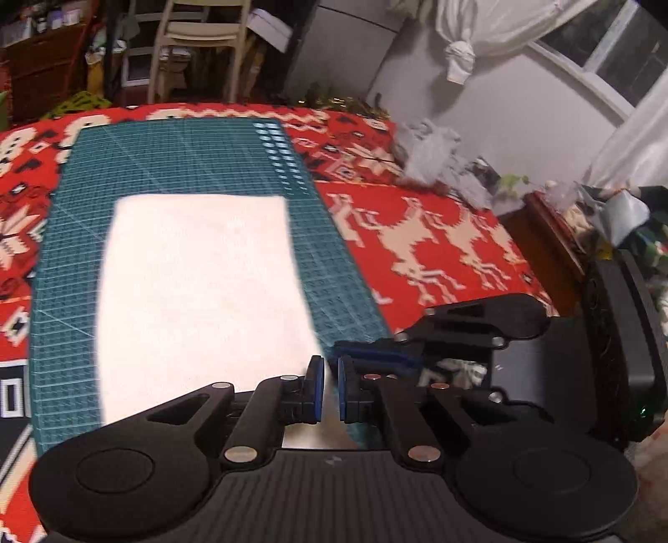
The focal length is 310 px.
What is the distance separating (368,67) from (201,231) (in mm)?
1763

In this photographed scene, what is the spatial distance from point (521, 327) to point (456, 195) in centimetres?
35.1

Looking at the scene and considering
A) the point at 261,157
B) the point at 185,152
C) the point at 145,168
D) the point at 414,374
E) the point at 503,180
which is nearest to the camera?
the point at 414,374

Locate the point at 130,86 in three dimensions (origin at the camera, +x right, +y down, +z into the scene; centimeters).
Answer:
(-114.7, -115.7, 117.9)

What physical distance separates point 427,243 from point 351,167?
0.487 ft

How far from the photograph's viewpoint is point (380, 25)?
3.903 feet

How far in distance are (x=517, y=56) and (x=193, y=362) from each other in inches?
59.95

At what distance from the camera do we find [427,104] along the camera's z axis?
135.3 centimetres

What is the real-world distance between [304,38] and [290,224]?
1.45 m

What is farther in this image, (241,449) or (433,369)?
(433,369)

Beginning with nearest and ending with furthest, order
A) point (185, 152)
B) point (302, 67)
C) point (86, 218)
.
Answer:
1. point (86, 218)
2. point (185, 152)
3. point (302, 67)

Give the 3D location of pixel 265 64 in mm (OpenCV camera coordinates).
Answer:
(-382, -1268, 1365)

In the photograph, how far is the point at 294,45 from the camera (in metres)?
1.20

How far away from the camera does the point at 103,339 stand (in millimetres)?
140

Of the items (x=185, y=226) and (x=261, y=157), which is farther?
(x=261, y=157)

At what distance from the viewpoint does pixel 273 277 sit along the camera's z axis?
203mm

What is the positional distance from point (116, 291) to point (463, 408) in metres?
0.19

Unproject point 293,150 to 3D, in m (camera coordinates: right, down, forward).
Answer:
(-0.054, -0.186, 0.380)

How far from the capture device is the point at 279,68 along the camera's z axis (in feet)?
4.38

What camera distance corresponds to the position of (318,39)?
1.17m

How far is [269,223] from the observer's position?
0.22m

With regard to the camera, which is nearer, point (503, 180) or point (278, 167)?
point (278, 167)

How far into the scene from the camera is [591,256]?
1.990 feet
